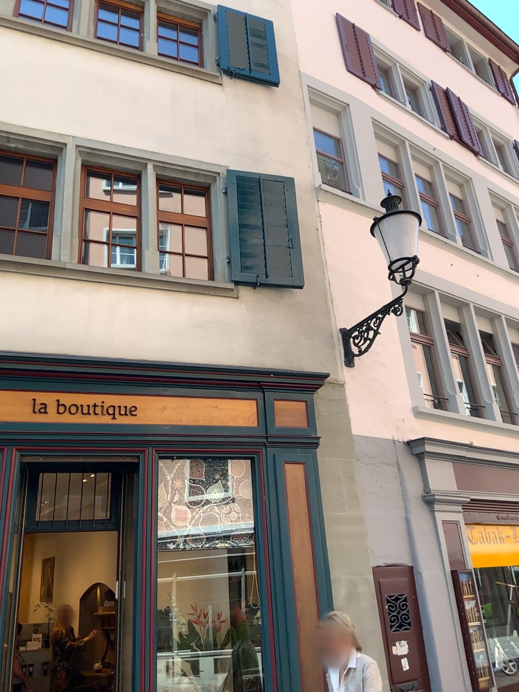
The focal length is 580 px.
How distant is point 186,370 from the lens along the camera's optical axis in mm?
4918

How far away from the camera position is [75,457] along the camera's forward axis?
448cm

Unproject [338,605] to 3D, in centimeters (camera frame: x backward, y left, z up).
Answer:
(-480, -64, -217)

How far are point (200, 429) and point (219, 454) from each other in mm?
267

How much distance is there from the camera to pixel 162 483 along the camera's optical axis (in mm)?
4660

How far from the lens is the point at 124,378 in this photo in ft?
15.6

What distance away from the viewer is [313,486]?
497cm

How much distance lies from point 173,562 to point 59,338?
2.03m

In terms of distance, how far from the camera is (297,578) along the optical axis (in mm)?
4641

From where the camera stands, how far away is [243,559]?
4.78m

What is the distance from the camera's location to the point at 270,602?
14.9 feet

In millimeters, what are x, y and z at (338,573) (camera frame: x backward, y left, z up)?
(-4902, -655, -1940)

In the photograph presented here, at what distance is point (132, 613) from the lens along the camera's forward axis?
4223mm

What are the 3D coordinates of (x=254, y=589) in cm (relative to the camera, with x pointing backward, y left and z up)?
(-469, 5, -199)
